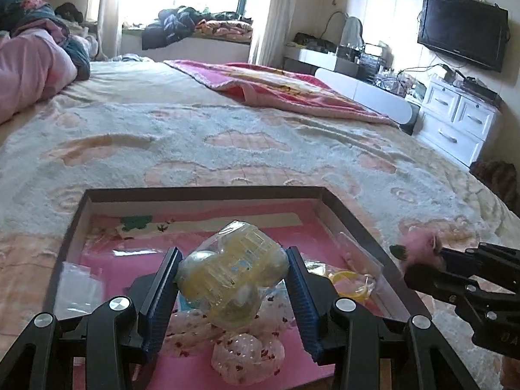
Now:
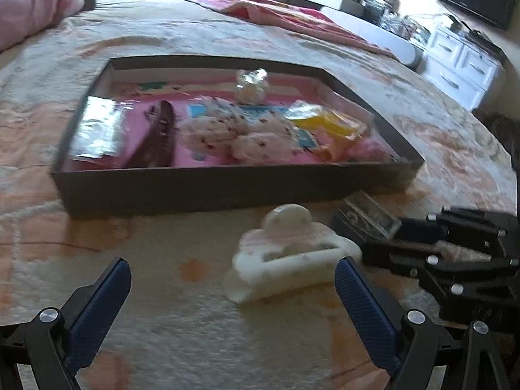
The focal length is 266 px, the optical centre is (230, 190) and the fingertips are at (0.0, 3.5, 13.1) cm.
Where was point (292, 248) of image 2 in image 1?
out of view
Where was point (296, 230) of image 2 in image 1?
out of view
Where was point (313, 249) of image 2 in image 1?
out of view
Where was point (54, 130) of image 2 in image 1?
[32, 285]
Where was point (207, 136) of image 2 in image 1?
[183, 340]
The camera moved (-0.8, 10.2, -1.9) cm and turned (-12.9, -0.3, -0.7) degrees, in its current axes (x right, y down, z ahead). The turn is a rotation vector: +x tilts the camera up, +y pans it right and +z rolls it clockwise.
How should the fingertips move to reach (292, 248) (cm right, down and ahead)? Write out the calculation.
Same point in image 1: out of view, so can't triangulate
Estimated depth: about 13.0 cm
Right of the camera: about 3.2 cm
Down from the camera: about 3.0 cm
From the fingertips = (right, down, depth) - fingertips = (3.2, 3.0, 13.0) - (0.0, 3.5, 13.1) = (3.2, -0.5, -0.1) cm
If I closed now, would that point be between the fingertips? maybe
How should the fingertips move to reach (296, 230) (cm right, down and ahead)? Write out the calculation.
Same point in image 1: out of view, so can't triangulate
Estimated depth: about 13.7 cm
Right of the camera: about 3.5 cm
Down from the camera: about 2.2 cm
From the fingertips = (right, down, depth) - fingertips = (3.5, 2.2, 13.7) - (0.0, 3.5, 13.1) = (3.5, -1.3, 0.6) cm
If I closed now, would that point be between the fingertips? maybe
